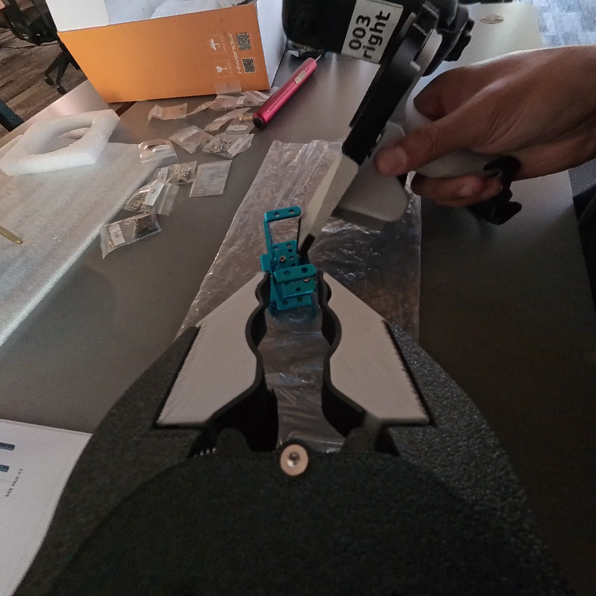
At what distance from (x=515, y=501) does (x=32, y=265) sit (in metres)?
0.365

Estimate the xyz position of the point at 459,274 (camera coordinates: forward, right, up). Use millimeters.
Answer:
(195, 126, 18)

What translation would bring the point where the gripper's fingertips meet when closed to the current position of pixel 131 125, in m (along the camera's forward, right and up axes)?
(0.218, -0.247, 0.242)

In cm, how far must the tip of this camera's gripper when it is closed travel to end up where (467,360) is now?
12.5

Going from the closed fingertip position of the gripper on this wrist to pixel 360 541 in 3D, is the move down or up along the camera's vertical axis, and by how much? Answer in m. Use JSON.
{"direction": "down", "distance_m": 0.055}

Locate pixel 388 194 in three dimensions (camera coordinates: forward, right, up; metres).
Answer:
(0.168, 0.061, 0.069)

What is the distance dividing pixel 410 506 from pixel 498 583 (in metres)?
0.013

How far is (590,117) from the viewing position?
0.477ft

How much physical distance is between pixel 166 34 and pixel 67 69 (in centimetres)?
381.1

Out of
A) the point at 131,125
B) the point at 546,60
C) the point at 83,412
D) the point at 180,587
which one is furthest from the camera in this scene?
the point at 131,125

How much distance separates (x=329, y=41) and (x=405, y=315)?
20.7 centimetres

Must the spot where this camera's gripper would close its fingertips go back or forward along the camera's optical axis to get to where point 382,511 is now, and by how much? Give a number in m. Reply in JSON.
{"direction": "back", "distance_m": 0.108}

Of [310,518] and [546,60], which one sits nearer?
[310,518]

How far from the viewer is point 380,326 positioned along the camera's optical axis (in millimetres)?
94

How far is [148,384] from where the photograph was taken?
7.1 centimetres

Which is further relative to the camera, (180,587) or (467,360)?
(467,360)

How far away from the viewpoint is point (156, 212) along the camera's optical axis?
266mm

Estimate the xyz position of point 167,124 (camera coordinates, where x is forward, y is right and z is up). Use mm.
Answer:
(359, -187, 249)

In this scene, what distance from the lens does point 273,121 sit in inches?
13.09

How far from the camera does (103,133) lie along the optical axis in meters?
0.338

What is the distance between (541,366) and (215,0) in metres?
0.646

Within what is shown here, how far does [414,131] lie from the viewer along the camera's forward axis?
150 millimetres

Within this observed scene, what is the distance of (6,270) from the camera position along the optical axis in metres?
0.244

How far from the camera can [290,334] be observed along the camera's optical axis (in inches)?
7.30

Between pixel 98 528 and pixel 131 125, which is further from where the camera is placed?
pixel 131 125

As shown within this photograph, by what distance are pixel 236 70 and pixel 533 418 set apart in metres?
0.500

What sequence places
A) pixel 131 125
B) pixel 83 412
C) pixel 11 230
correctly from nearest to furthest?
pixel 83 412, pixel 11 230, pixel 131 125
